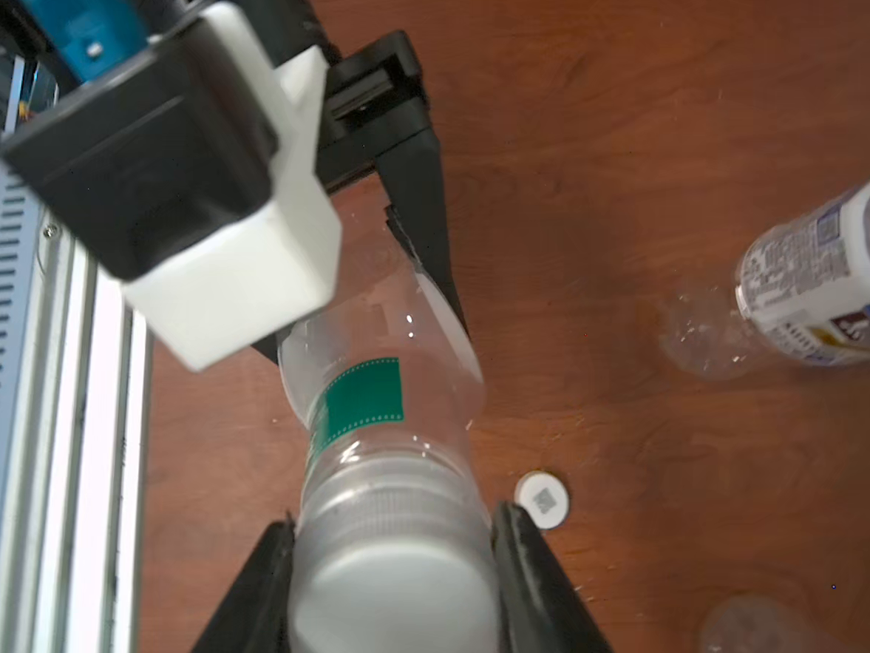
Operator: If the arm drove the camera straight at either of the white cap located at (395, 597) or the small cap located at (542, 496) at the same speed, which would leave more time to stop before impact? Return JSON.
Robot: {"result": "the small cap"}
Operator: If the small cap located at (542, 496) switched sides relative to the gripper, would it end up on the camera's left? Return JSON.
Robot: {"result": "yes"}
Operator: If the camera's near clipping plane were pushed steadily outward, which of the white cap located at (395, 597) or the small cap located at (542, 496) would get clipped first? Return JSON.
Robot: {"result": "the white cap"}
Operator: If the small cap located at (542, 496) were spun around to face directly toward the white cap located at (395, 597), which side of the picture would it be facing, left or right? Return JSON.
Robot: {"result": "left"}
